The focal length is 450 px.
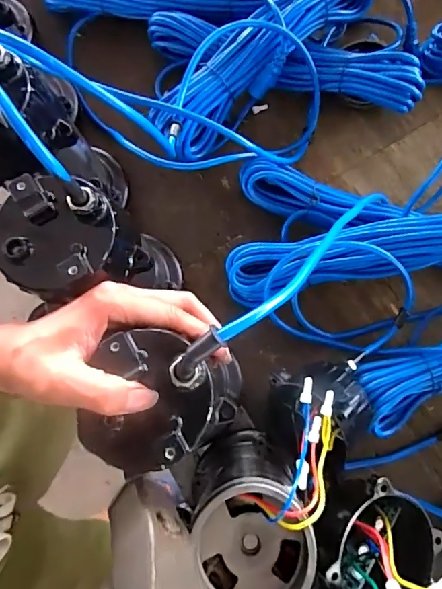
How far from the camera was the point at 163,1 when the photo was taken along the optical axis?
563 mm

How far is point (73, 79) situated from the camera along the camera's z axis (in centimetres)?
29.4

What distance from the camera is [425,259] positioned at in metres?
0.463

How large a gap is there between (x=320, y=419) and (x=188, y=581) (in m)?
0.179

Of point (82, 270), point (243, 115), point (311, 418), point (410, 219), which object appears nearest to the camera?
point (82, 270)

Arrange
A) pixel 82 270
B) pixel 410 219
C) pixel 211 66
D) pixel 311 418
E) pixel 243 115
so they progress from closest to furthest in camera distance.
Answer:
pixel 82 270 → pixel 311 418 → pixel 410 219 → pixel 211 66 → pixel 243 115

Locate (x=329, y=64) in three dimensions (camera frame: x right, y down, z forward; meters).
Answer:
(0.135, -0.285, 0.516)

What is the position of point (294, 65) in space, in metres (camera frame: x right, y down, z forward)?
(0.094, -0.293, 0.538)

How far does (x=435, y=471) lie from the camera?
19.86 inches

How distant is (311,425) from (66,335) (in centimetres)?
21.6

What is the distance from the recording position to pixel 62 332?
11.76 inches

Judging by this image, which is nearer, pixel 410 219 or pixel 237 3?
pixel 410 219

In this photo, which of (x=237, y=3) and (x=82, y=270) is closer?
(x=82, y=270)

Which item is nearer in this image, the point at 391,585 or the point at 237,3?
the point at 391,585

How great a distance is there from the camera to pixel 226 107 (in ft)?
1.752

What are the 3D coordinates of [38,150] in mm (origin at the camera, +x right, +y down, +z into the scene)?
(-105, -84, 263)

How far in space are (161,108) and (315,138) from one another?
0.223 meters

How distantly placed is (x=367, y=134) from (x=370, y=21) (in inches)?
6.82

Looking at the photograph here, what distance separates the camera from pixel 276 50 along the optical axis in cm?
49.9

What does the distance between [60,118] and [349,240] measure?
0.298 meters

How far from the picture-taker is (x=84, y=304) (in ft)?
0.996

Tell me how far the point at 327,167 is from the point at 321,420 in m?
0.329

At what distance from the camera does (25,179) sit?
320 millimetres
